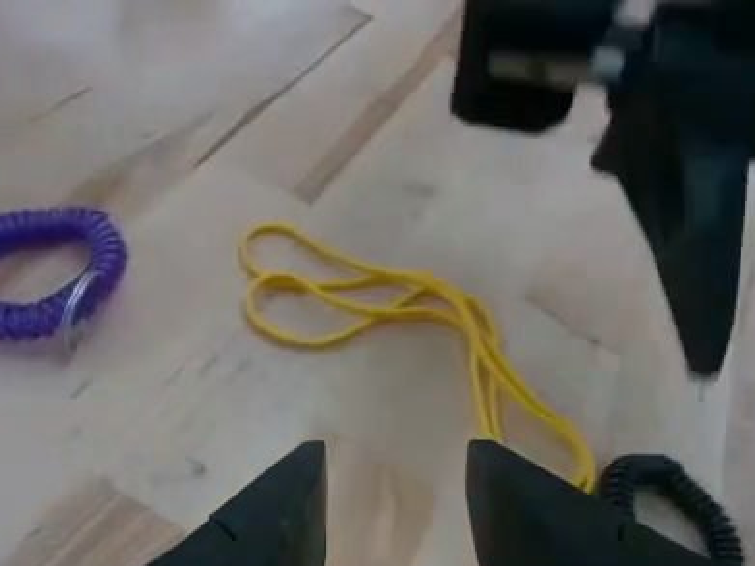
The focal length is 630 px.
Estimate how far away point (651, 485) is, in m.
0.202
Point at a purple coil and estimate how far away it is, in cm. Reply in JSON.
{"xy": [20, 230], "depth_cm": 18.7}
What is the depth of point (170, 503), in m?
0.161
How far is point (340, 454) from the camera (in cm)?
18.2
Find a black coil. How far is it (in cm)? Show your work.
Position in the image: (642, 472)
Opposite edges: (608, 466), (737, 532)
Apparent size = √((737 - 608)² + (532 - 466)²) = 145 px
True size ≈ 4.3 cm
Distance = focal length × true size / apparent size = 630 × 4.3 / 145 = 18.7 cm
